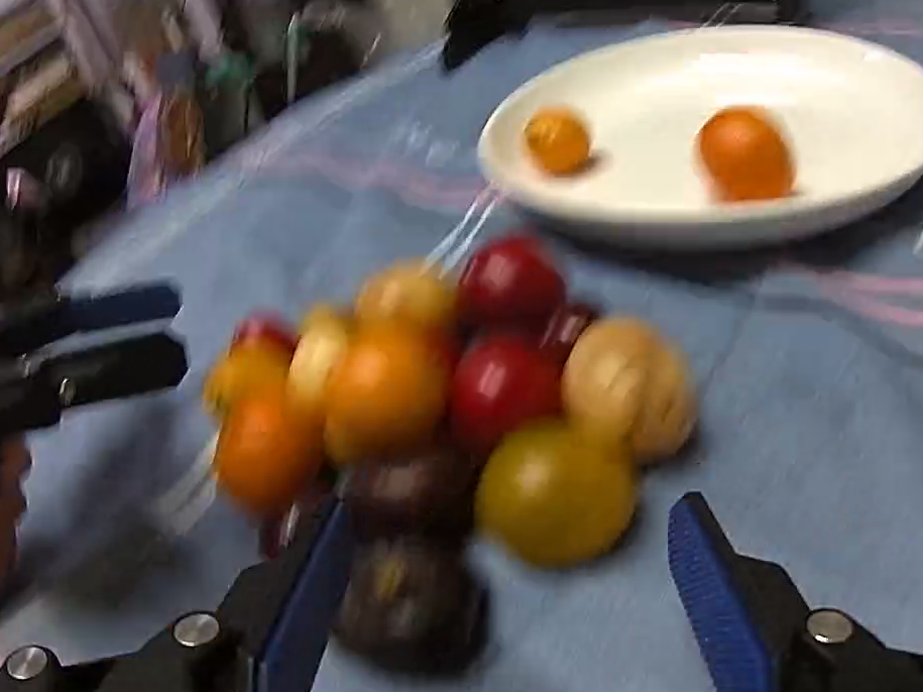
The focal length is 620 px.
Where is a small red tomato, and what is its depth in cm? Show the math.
Pixel: (508, 383)
Edge pixels: (451, 412), (550, 360)
Apparent size = √((550 − 451)² + (412 − 360)²) = 112 px
Physical size ≈ 3.4 cm
Depth = focal length × physical size ÷ apparent size = 620 × 3.4 ÷ 112 = 18.8 cm
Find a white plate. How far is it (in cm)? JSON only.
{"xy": [867, 119], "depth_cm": 28.2}
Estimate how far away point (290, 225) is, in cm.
39.4
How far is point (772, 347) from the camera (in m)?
0.202
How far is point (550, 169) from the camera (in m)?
0.306
